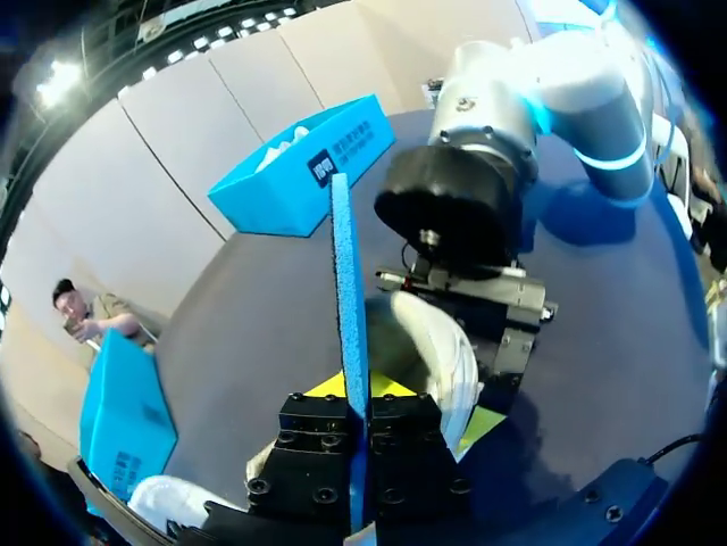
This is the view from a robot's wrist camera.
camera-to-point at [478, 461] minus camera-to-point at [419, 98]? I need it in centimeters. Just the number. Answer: -173.3
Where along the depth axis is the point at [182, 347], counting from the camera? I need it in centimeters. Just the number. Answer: 36.4
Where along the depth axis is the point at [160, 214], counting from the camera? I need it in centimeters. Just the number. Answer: 106.9
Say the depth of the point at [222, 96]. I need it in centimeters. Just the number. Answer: 116.0
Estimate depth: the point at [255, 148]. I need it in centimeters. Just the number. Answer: 154.1
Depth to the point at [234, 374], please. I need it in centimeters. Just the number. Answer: 27.0
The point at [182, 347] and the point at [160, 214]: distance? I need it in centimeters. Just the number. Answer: 126.2
